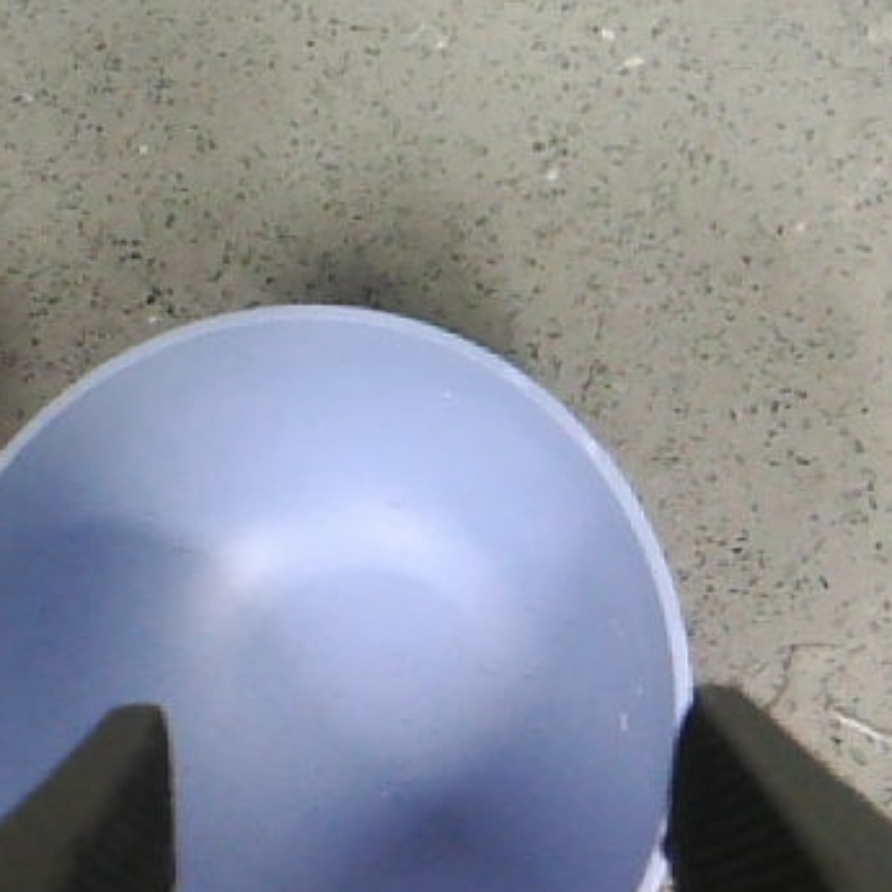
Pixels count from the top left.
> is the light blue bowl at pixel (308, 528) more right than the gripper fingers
no
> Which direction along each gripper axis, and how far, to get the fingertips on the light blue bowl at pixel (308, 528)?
left: 2.8 cm, then down: 5.6 cm, then forward: 18.1 cm
